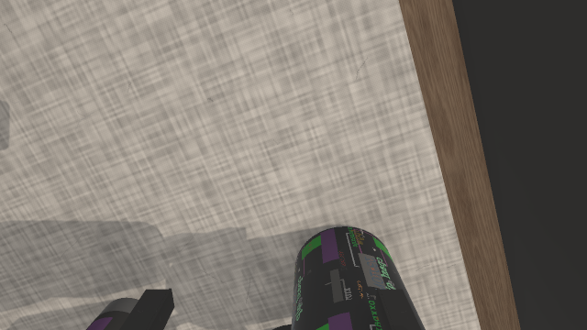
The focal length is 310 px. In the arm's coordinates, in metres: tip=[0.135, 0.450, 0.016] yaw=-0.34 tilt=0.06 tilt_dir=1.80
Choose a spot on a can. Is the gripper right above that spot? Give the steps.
Can: pixel (342, 280)
Going straight down, the gripper lands at: (286, 211)
Error right in the picture: about 0.034 m
Error up in the picture: about -0.010 m
Picture right, in the arm's axes = (cos(yaw), sin(yaw)) = (cos(-0.34), sin(-0.34)) = (0.943, -0.333)
Picture up, in the arm's axes = (-sin(yaw), cos(yaw)) = (0.333, 0.943)
Move = error right * picture right + error up * picture up = 0.034 * (0.943, -0.333) + (-0.010) * (0.333, 0.943) = (0.029, -0.021) m
Goal = tip + move = (0.135, 0.450) + (0.029, -0.021) = (0.164, 0.429) m
Distance to move = sqrt(0.029^2 + (-0.021)^2) = 0.036 m
Lined up (within 0.02 m)? 0.036 >= 0.02, so no
